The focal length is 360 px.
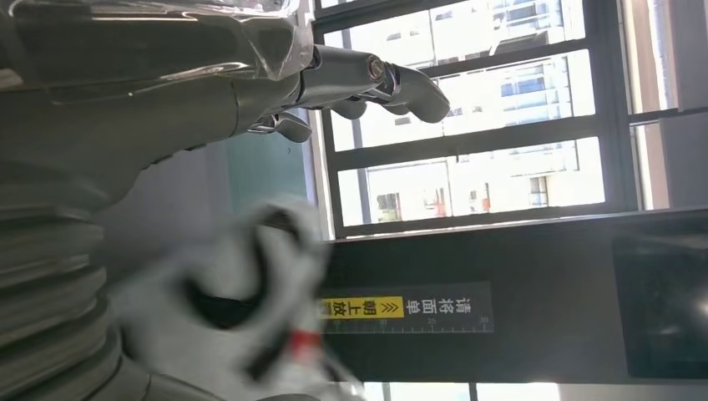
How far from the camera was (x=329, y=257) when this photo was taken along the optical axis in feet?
1.257
